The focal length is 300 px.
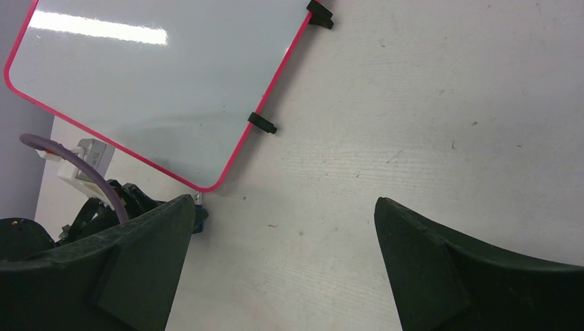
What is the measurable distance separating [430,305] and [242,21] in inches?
14.34

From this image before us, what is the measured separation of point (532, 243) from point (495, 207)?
0.041 m

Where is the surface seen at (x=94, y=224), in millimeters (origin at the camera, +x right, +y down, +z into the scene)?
(-208, 63, 315)

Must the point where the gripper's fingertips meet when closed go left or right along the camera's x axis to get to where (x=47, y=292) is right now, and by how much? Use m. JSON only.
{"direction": "left", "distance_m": 0.044}

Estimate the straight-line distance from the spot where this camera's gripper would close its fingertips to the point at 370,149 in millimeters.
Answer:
213

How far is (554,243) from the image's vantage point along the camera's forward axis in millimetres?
256

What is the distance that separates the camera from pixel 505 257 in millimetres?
71

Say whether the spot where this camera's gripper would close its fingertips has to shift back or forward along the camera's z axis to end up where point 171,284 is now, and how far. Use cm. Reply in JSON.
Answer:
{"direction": "back", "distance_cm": 3.1}

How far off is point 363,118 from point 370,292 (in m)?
0.191

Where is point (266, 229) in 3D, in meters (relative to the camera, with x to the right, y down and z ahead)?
(-0.029, 0.083, 0.383)

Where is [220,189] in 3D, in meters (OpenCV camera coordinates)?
(-0.098, 0.035, 0.423)

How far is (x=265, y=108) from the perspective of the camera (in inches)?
15.97

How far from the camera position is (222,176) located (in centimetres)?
38.4

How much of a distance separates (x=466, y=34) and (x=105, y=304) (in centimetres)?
36.8

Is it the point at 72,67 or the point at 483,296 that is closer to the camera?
the point at 483,296

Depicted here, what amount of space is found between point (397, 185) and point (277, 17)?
24.4 cm

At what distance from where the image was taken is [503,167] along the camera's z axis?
0.279 meters

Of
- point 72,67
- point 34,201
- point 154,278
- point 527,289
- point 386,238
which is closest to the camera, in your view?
point 527,289

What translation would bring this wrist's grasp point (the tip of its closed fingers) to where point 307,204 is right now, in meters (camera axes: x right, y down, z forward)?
(0.024, 0.029, 0.213)

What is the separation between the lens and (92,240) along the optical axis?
87 mm

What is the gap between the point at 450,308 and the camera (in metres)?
0.079

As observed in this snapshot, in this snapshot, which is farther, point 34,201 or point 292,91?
point 34,201

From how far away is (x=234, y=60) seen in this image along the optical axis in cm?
36.9

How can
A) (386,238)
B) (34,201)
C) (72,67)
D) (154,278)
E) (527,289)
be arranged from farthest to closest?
(34,201), (72,67), (386,238), (154,278), (527,289)

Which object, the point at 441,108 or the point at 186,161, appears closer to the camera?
the point at 441,108

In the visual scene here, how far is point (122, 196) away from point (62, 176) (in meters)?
0.057

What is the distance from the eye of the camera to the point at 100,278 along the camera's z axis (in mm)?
74
